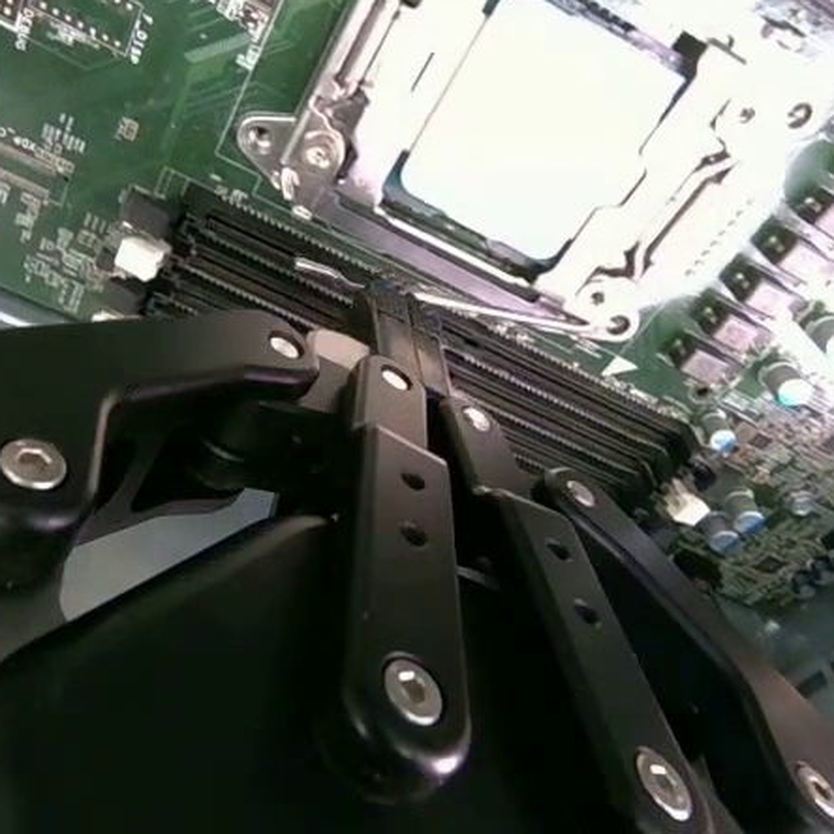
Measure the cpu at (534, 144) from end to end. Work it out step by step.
Real size ≈ 4.4 cm
Edge pixels: (484, 236), (599, 29)
Size in pixels = sqrt((599 - 484)^2 + (236 - 29)^2) = 237 px
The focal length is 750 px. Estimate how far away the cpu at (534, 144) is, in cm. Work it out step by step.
Depth = focal length * real size / size in pixels = 750 * 4.4 / 237 = 13.9 cm
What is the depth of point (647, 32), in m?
0.138
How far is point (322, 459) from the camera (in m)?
0.112
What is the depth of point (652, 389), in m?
0.188
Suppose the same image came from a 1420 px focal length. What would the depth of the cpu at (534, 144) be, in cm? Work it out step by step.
Depth = focal length * real size / size in pixels = 1420 * 4.4 / 237 = 26.4 cm
